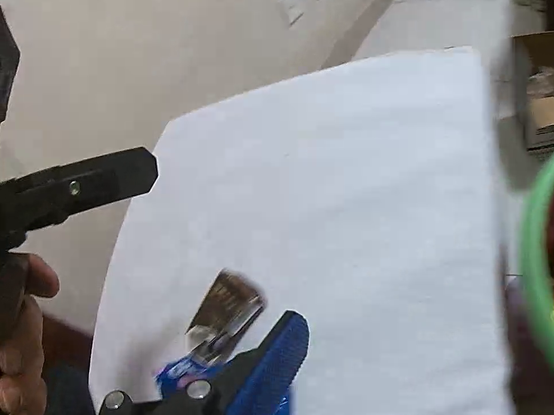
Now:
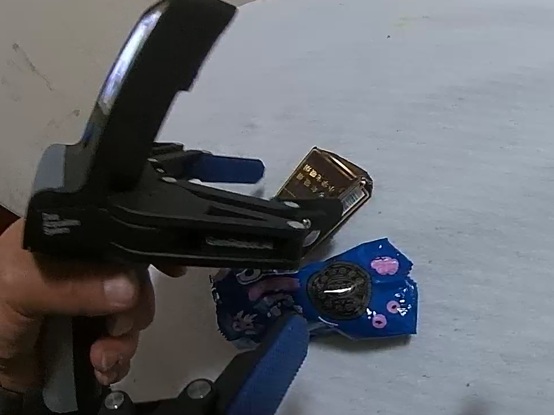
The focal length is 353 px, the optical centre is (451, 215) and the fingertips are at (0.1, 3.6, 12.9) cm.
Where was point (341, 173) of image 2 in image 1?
[242, 289]
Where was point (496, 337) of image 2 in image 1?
out of view
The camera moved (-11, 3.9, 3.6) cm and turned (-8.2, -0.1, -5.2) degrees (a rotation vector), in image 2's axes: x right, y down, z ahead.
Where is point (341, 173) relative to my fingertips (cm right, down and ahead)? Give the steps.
Match in image 1: (242, 289)
Lens distortion: too large to triangulate
Depth by eye ≈ 22.5 cm
Right of the camera ≈ -7.3 cm
Down from the camera ≈ -2.7 cm
Offset = (right, down, depth) − fingertips = (-7.3, -2.7, 22.5) − (0.1, 3.6, 12.9) = (-7.4, -6.3, 9.6) cm
Is that point where the fingertips would close? no
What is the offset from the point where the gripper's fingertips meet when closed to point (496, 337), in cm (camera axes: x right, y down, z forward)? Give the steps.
Match in image 1: out of view, so can't triangulate
Depth by eye ≈ 19.3 cm
Right of the camera ≈ 2.6 cm
Down from the camera ≈ 7.0 cm
Offset = (right, down, depth) − fingertips = (2.6, 7.0, 19.3) − (0.1, 3.6, 12.9) = (2.5, 3.4, 6.4) cm
Is that point where the fingertips would close? no
